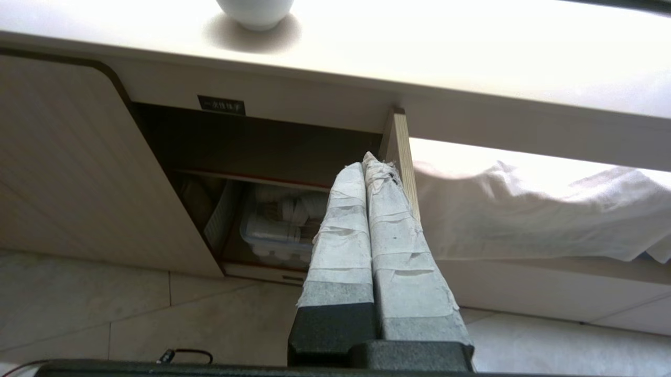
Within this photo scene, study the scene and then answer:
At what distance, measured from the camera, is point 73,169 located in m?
0.66

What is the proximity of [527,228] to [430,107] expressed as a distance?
506 millimetres

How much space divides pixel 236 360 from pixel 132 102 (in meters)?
0.87

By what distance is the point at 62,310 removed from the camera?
113.3cm

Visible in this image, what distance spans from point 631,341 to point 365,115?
145.0cm

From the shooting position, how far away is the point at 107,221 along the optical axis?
2.857 ft

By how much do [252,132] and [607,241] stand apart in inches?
36.29

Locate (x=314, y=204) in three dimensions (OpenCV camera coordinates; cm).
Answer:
(-6.4, 4.4, 105.8)

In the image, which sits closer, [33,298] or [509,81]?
[509,81]

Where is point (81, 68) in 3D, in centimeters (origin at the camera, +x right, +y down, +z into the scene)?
(-32.7, -15.8, 43.5)

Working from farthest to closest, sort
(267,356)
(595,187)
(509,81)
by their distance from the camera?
(267,356), (595,187), (509,81)

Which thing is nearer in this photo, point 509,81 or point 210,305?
point 509,81

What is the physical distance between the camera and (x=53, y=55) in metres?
0.43

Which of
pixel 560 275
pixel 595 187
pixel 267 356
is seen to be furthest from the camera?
pixel 267 356

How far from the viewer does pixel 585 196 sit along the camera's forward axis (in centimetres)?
70.9

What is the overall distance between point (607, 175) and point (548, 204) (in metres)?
0.15

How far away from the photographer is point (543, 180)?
2.347ft

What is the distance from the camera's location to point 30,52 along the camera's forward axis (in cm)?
43.4

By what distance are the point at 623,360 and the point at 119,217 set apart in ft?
5.53

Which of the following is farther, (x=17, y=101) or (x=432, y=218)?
(x=432, y=218)

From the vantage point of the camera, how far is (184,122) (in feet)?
2.93

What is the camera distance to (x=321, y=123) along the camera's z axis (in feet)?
1.61

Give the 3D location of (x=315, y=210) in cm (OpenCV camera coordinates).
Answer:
(-6.2, 6.3, 105.5)
